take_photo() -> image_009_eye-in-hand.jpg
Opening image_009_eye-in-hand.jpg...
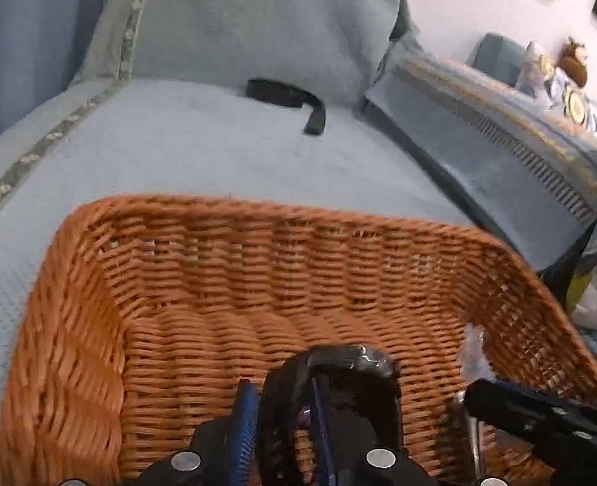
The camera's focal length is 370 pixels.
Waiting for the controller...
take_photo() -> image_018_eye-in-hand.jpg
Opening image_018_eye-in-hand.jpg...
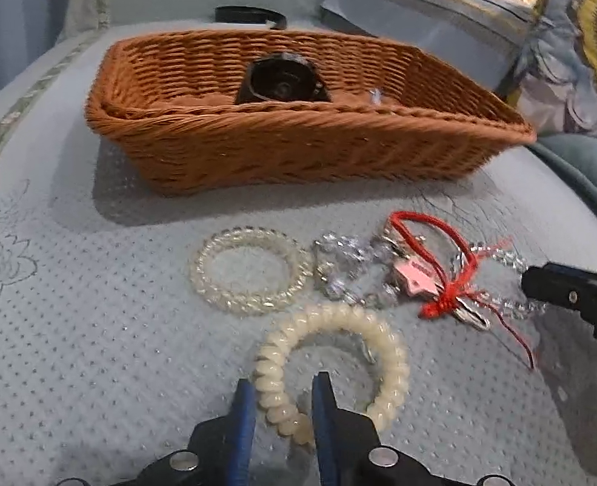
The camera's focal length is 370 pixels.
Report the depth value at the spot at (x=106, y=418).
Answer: Around 4.2 inches.
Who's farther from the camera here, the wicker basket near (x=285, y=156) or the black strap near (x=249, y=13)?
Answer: The black strap.
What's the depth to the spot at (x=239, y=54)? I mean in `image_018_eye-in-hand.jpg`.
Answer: Around 11.5 inches.
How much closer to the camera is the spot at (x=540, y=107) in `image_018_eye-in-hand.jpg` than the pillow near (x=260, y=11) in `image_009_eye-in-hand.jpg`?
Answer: 16.6 inches.
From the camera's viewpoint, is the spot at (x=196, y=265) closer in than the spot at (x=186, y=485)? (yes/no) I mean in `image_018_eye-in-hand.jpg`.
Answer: No.
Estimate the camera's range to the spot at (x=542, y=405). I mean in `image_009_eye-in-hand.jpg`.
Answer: Around 4.6 inches.
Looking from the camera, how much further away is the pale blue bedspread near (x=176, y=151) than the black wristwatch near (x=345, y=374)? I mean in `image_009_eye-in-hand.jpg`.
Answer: Around 11.3 inches.
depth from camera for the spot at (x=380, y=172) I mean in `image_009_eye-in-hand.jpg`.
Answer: Around 21.0 inches.
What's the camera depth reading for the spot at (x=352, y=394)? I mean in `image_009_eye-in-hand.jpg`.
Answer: Around 5.1 inches.
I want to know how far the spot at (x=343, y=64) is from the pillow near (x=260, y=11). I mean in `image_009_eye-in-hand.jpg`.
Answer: Around 10.2 inches.
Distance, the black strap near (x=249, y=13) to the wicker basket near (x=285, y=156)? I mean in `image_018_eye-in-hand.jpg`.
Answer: Around 33.5 inches.
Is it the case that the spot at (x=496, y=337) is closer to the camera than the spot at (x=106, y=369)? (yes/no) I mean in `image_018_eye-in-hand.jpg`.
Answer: No.
